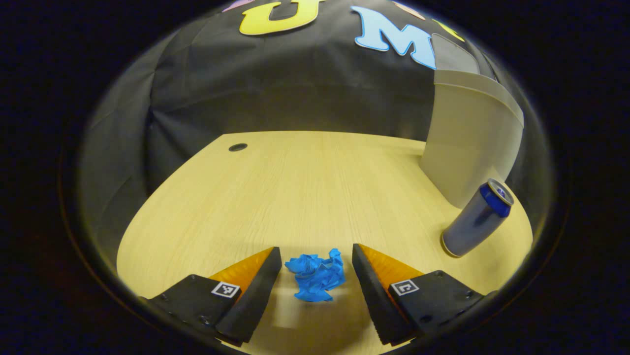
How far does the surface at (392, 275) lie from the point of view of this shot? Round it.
It's about 8 centimetres away.
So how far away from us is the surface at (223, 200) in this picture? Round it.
Depth: 24 centimetres.
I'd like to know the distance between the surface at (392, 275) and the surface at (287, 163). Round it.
32 centimetres
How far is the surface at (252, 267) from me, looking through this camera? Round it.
About 10 centimetres.
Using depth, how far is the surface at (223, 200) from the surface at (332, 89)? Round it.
It's about 49 centimetres.
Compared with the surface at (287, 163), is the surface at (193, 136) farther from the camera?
Yes
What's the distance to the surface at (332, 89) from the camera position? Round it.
Around 45 centimetres.
